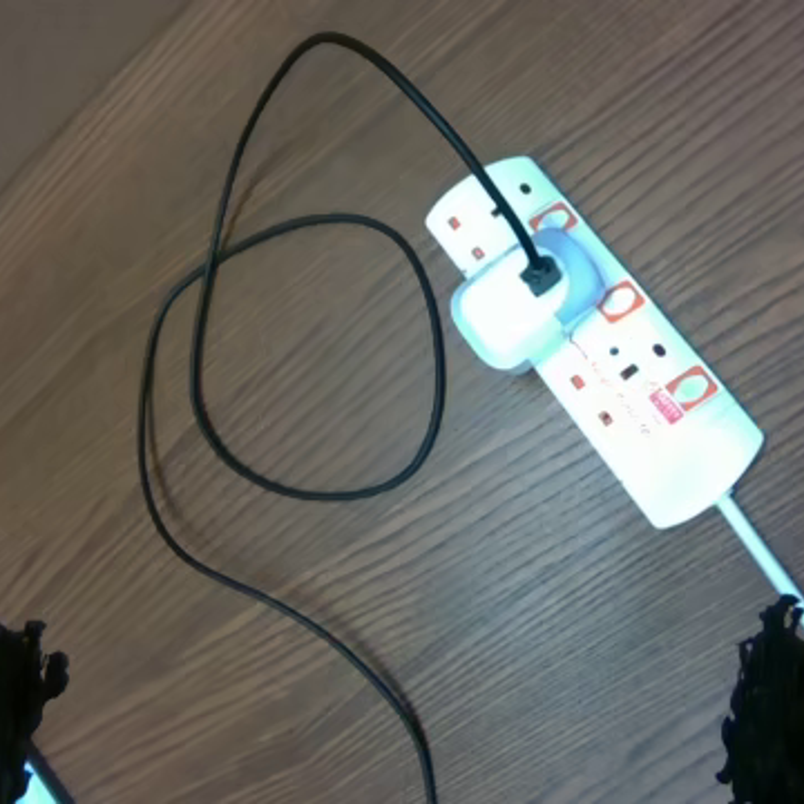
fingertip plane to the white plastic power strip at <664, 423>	23.3 centimetres.
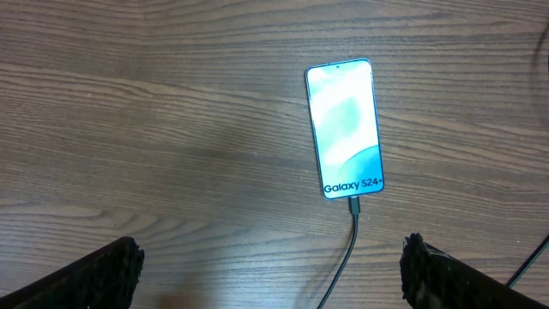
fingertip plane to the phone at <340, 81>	25.3 centimetres.
